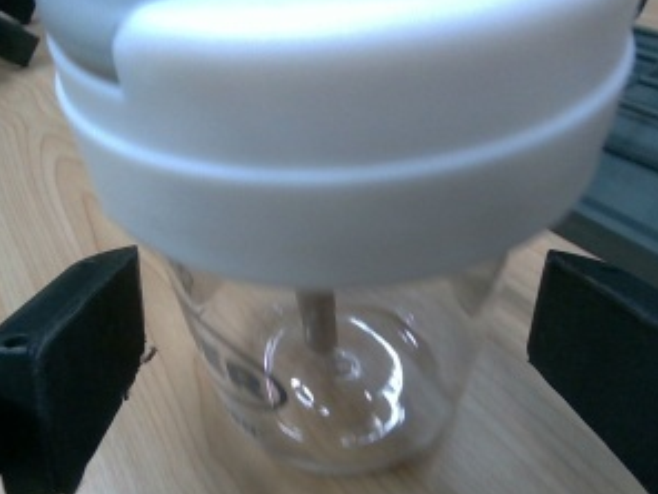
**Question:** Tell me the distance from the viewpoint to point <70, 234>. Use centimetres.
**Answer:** 19.3

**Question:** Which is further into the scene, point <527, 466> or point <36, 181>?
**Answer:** point <36, 181>

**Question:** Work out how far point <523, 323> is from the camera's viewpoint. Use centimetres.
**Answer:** 15.9

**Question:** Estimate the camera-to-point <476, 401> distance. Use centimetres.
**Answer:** 14.0

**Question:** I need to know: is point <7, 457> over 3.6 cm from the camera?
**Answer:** Yes

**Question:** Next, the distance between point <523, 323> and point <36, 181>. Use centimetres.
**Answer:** 21.9

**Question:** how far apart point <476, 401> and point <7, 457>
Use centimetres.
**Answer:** 11.7

